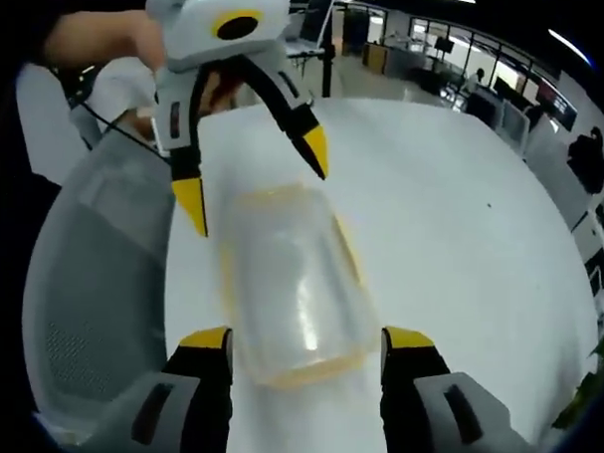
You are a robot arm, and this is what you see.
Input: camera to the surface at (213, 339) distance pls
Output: Around 3.4 in.
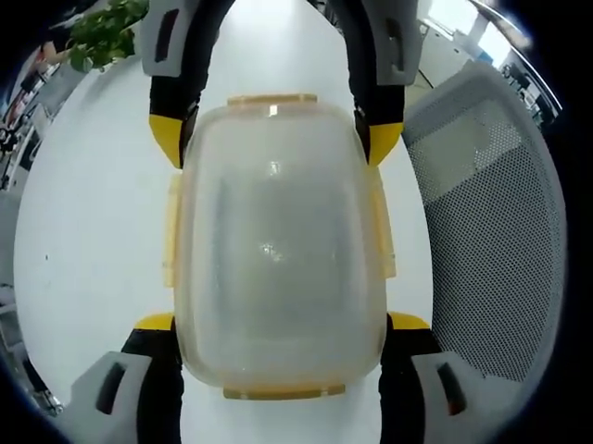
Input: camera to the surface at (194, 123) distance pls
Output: Around 4.0 in.
